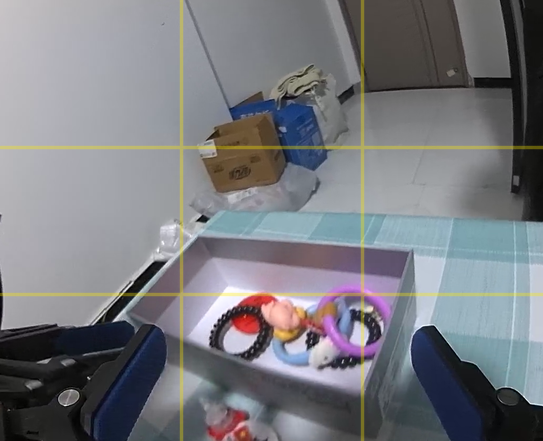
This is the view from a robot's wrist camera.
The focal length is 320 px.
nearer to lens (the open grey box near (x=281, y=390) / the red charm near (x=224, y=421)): open grey box
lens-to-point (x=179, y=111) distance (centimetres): 115.5
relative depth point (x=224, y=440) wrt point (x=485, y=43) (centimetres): -140.9
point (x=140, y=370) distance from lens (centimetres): 8.5
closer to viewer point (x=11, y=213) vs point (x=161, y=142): point (x=11, y=213)
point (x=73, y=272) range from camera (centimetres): 87.9
